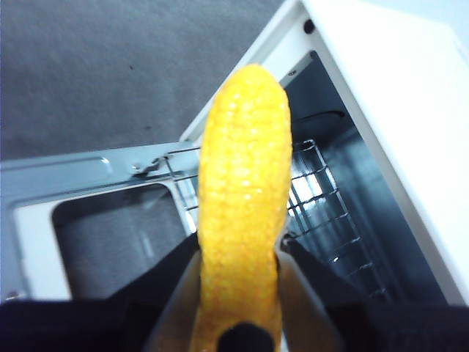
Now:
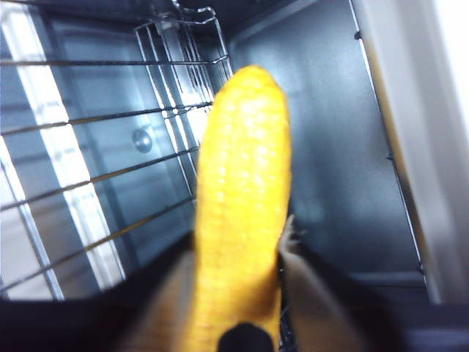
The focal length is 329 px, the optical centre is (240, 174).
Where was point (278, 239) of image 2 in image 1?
moved
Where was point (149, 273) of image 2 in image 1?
on the gripper
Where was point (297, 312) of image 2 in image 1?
on the gripper
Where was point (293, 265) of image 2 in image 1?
on the gripper
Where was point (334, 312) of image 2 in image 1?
on the gripper
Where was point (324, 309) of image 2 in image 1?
on the gripper
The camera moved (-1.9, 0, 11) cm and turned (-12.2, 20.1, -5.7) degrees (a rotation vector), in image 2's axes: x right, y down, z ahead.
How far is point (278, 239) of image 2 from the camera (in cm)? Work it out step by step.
Same point in image 1: it moved, so can't triangulate
Depth by eye ≈ 11.4 cm
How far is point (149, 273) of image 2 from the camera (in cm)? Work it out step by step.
Same point in image 1: it moves with the camera, so can't triangulate
Depth by eye ≈ 9.3 cm
